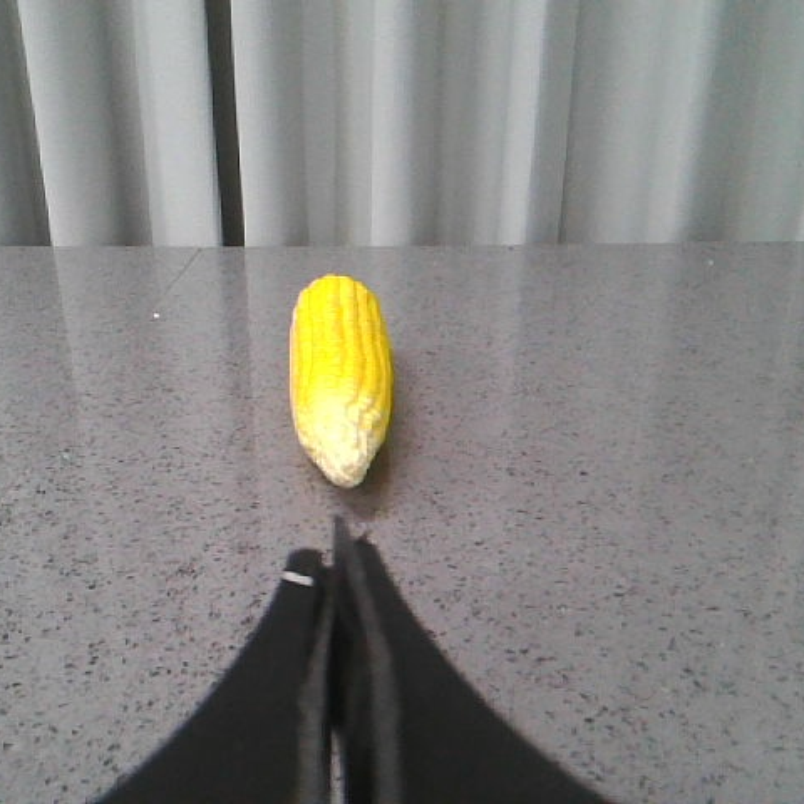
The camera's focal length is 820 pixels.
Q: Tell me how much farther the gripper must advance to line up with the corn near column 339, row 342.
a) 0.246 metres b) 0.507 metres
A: a
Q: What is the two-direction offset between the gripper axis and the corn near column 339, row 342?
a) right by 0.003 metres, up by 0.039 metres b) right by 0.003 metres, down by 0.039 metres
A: b
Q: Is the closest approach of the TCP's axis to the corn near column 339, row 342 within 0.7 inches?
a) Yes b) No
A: b
